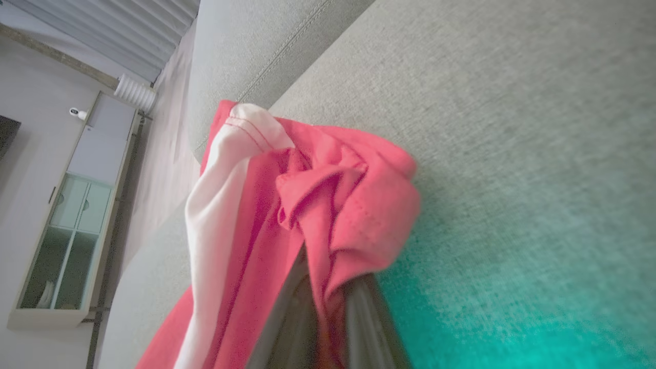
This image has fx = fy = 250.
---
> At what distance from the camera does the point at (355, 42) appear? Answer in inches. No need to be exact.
6 inches
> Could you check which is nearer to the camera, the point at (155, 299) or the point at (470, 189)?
the point at (470, 189)
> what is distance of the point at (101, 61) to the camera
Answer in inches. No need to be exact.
111 inches
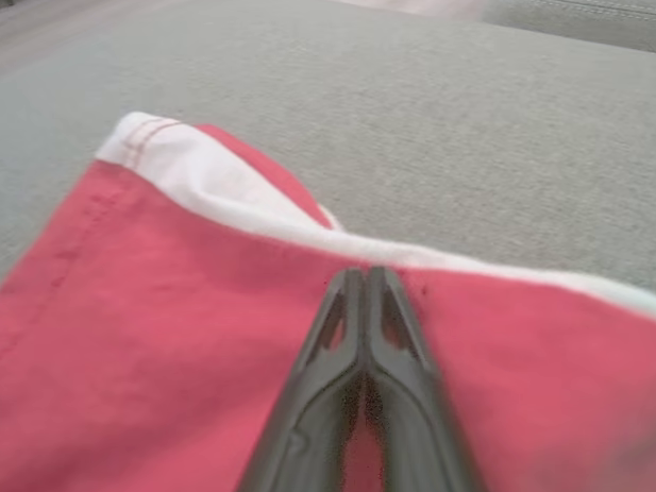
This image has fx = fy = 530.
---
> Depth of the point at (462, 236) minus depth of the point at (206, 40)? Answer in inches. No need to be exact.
-8 inches
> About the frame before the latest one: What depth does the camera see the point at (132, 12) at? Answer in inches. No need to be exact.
105 inches
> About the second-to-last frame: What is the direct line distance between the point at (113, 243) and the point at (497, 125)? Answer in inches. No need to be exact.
106 inches
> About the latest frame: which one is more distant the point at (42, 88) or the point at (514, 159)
the point at (42, 88)
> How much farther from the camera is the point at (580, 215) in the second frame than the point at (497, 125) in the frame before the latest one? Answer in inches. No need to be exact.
4 inches
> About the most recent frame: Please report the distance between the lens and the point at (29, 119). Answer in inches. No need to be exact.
13 inches
